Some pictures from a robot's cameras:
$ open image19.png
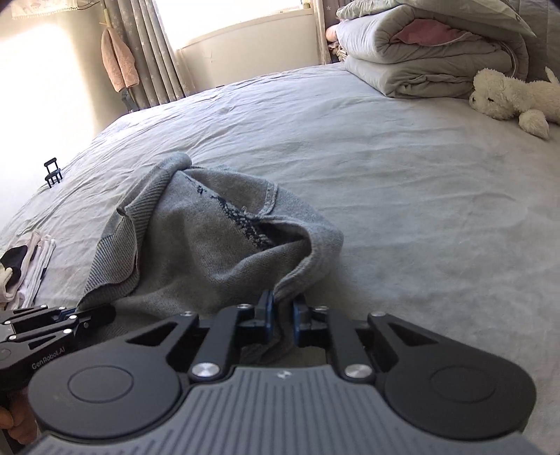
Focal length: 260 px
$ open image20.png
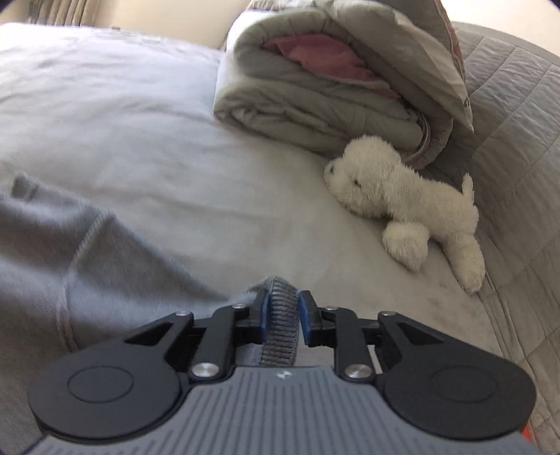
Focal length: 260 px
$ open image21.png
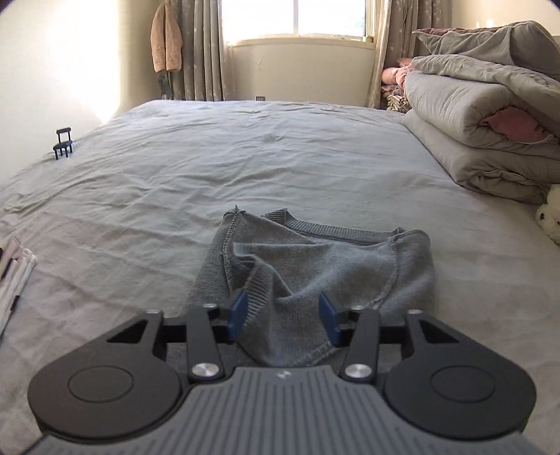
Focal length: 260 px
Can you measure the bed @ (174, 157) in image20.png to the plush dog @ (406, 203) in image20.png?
0.299 m
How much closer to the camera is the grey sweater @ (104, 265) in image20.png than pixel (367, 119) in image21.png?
0.801 m
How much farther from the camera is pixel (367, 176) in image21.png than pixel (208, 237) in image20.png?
0.258 m
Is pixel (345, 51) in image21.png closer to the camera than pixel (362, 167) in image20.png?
no
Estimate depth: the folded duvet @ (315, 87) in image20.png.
0.401 m
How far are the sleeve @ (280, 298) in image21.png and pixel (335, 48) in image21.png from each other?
2.301 m
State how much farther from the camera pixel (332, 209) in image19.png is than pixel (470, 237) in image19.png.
0.070 m
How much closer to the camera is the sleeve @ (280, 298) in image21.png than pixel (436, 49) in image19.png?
0.211 m
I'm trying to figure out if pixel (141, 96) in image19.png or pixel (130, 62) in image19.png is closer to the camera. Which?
pixel (130, 62) in image19.png
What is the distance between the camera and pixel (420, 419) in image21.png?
0.036 m
